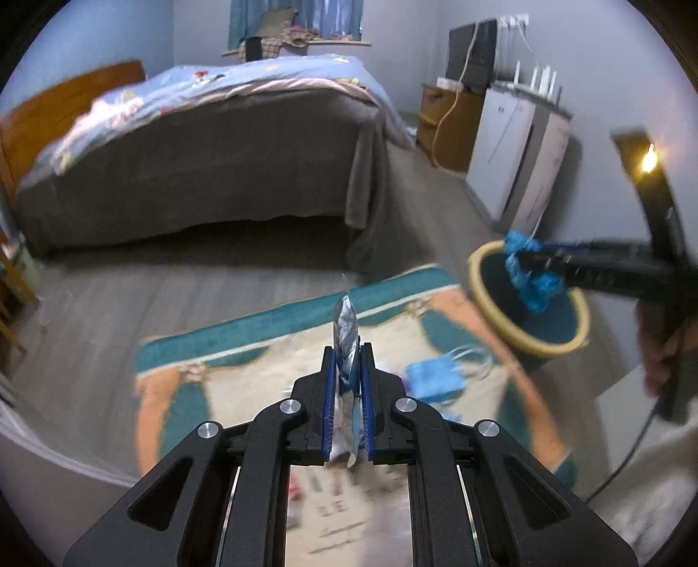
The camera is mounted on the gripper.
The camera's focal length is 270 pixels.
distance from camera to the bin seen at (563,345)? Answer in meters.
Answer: 0.31
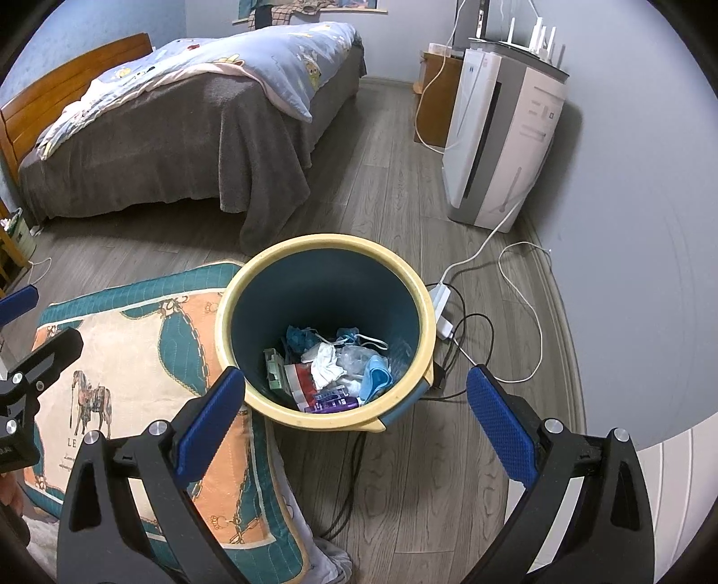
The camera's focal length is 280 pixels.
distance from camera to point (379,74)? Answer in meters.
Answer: 2.19
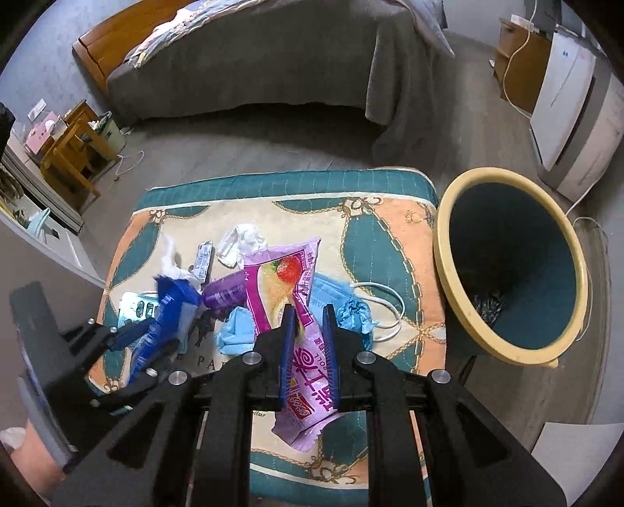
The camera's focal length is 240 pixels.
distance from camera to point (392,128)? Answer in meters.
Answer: 0.52
